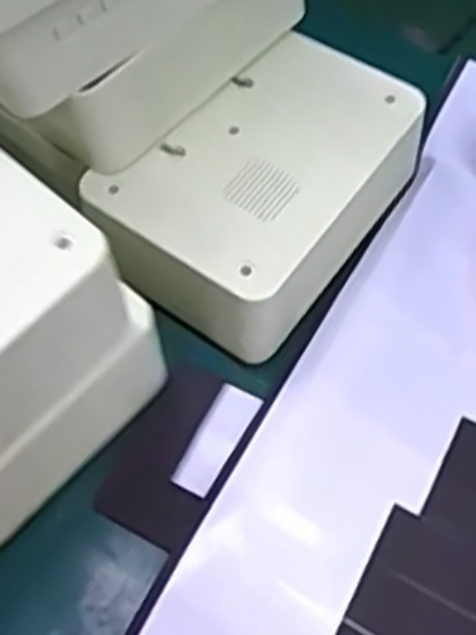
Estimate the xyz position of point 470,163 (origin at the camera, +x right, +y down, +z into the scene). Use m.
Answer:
(0.115, -0.076, 0.457)

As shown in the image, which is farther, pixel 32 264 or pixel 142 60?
pixel 142 60

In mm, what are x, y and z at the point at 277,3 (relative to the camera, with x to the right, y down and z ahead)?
(19, -143, 409)

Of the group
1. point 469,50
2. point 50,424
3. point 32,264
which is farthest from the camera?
point 469,50

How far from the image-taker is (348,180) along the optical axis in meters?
0.393

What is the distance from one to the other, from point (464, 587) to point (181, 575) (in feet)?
0.342

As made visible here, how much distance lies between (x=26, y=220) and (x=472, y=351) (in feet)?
0.670

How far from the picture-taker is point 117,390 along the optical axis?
0.372 metres

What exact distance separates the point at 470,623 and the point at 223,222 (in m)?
0.174

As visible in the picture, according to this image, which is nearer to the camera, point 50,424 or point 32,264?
point 32,264

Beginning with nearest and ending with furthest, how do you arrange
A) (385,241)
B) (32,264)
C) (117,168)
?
(32,264) → (117,168) → (385,241)

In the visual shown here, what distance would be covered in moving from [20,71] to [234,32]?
0.110 meters

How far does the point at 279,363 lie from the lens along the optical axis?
0.409 meters

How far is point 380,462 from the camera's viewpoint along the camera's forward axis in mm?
387

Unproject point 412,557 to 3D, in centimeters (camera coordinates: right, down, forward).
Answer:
(6.5, 8.8, 37.2)

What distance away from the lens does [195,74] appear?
0.397 m

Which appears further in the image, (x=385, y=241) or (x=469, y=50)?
(x=469, y=50)

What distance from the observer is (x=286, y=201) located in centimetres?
39.1

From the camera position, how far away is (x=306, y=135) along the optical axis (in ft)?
1.341

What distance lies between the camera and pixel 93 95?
0.361 metres

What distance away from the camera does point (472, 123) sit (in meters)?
0.472

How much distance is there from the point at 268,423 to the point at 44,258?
5.23 inches

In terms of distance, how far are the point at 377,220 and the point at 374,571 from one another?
159mm
